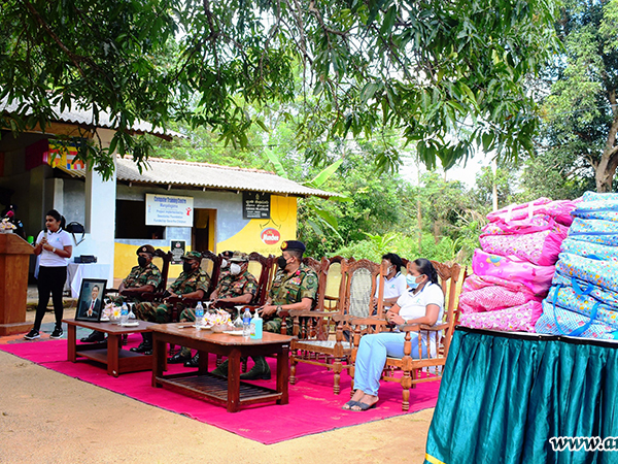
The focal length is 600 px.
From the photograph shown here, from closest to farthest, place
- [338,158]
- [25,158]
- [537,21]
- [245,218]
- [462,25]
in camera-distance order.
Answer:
1. [462,25]
2. [537,21]
3. [25,158]
4. [245,218]
5. [338,158]

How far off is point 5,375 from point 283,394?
9.66 ft

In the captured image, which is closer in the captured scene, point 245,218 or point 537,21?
point 537,21

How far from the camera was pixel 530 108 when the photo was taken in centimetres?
431

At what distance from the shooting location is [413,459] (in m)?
3.77

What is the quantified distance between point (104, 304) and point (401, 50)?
4554 millimetres

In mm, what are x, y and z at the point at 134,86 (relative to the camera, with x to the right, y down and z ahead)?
(-1737, -1451, 5995)

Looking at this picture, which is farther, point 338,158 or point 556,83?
point 338,158

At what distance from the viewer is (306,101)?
6486 millimetres

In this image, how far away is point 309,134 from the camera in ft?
22.0

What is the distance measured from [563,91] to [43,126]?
16.5 metres

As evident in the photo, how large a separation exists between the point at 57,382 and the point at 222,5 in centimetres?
386

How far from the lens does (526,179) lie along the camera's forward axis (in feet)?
65.6

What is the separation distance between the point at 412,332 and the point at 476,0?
2.80 metres

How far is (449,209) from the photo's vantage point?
26.9m

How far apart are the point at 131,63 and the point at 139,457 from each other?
3305 millimetres

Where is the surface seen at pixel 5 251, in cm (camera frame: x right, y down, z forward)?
(-404, 25, 806)

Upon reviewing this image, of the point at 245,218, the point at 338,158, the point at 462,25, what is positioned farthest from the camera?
the point at 338,158

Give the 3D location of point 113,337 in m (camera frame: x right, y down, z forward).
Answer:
(-1.96, 1.06, 6.05)

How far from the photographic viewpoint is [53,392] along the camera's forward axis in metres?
5.38

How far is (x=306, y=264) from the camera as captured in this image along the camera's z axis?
6877 mm

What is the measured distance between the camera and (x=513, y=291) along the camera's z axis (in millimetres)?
3072
